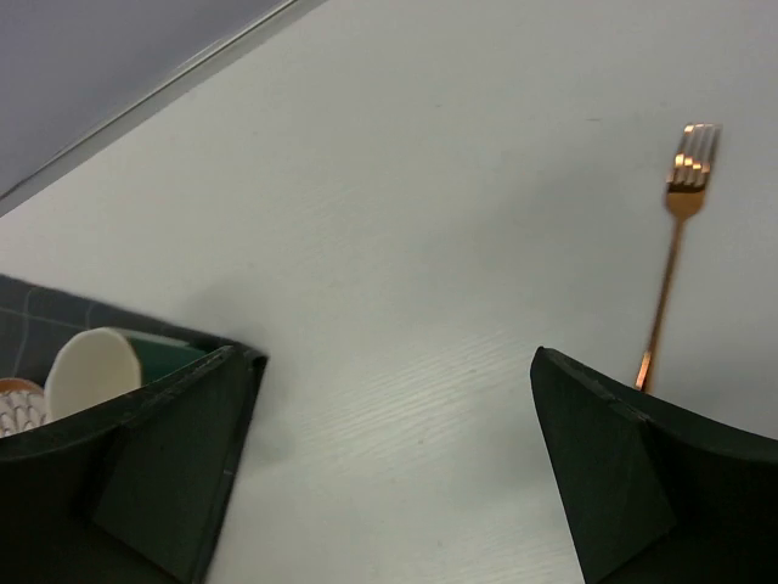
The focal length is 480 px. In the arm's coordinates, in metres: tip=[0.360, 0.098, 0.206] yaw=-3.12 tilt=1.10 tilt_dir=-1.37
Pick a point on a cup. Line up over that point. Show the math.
Cup: at (103, 364)
Spot straight below the gripper: (487, 377)
Error right in the image ≈ -0.243 m
Error up in the image ≈ 0.009 m
Image right, in the arm's axes = (cos(yaw), sin(yaw)) = (cos(-3.12), sin(-3.12)) = (-1.000, -0.022)
Image up, in the arm's axes = (-sin(yaw), cos(yaw)) = (0.022, -1.000)
Move = error right × image right + error up × image up = -0.243 × (-1.000, -0.022) + 0.009 × (0.022, -1.000) = (0.243, -0.004) m
Target = tip + move = (0.360, 0.098) + (0.243, -0.004) = (0.603, 0.094) m
Length of the move = √(0.243² + (-0.004)²) = 0.243 m
Lined up before moving (within 0.02 m)? 0.243 ≥ 0.02, so no
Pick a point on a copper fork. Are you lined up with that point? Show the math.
Copper fork: at (693, 164)
Spot straight below the gripper: (487, 377)
Error right in the image ≈ 0.142 m
Error up in the image ≈ 0.135 m
Image right, in the arm's axes = (cos(yaw), sin(yaw)) = (cos(-3.12), sin(-3.12)) = (-1.000, -0.022)
Image up, in the arm's axes = (-sin(yaw), cos(yaw)) = (0.022, -1.000)
Move = error right × image right + error up × image up = 0.142 × (-1.000, -0.022) + 0.135 × (0.022, -1.000) = (-0.139, -0.138) m
Target = tip + move = (0.360, 0.098) + (-0.139, -0.138) = (0.221, -0.040) m
Length of the move = √((-0.139)² + (-0.138)²) = 0.196 m
Lined up (within 0.02 m)? 0.196 ≥ 0.02, so no
